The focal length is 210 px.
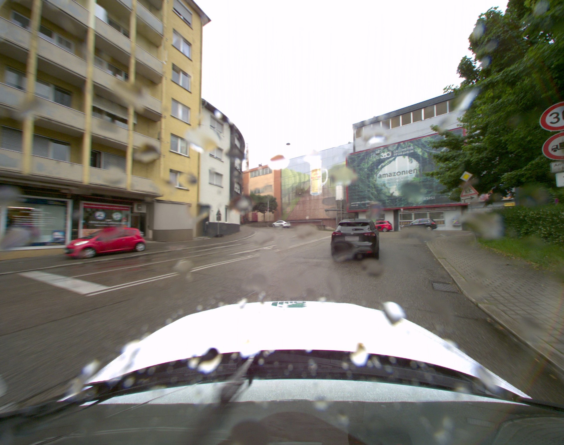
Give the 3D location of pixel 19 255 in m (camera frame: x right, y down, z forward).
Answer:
(-13.48, 1.70, 10.66)

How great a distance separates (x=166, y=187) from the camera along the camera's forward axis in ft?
55.4

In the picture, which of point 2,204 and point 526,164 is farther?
point 2,204

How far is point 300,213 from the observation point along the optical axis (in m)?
52.7

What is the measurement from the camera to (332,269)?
787cm

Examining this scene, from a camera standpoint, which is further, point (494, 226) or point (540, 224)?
point (494, 226)

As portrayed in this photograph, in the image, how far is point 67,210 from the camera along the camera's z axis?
12.3m

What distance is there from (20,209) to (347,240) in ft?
59.8

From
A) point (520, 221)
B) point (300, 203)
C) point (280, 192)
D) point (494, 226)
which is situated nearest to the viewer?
point (520, 221)

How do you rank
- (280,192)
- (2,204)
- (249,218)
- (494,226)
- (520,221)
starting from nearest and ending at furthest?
(520,221), (2,204), (494,226), (280,192), (249,218)

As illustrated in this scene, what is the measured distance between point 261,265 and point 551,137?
7990mm

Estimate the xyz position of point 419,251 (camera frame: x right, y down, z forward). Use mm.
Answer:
(6281, 1388, 9922)

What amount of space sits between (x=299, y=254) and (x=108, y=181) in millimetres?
12313

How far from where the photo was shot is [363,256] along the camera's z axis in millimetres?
7377

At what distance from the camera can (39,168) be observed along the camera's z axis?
10307 millimetres

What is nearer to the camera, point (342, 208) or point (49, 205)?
point (49, 205)

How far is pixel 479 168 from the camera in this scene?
478 inches

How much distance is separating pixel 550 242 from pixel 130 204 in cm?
2139

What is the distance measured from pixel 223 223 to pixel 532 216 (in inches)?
867

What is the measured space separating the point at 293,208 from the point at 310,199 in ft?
18.2

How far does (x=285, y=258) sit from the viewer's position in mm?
8855

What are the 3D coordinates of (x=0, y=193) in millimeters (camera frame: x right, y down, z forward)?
(-13796, -1306, 10218)

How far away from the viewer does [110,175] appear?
42.0 ft
